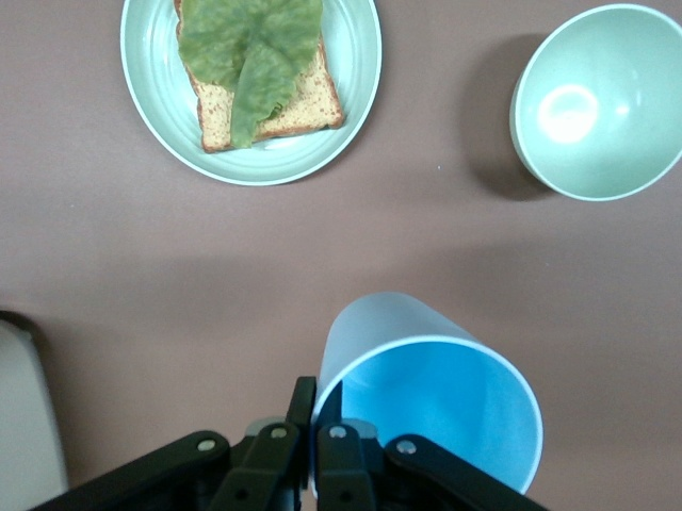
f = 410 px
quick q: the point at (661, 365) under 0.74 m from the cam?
Yes.
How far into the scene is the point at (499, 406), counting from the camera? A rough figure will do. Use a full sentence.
The range from the camera to the point at (499, 406) is 0.15 m.
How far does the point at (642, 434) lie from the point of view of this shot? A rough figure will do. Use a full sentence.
The depth of the point at (642, 434) is 0.42 m.
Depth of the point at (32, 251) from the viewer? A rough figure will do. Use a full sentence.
From where the picture was taken, the point at (32, 251) is about 0.37 m away.
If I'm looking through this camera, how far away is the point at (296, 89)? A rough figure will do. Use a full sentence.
The range from the camera to the point at (296, 89) is 0.32 m.
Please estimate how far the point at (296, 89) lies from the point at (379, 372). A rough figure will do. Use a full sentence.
From the point at (296, 89) to the point at (379, 372) it is 0.23 m.
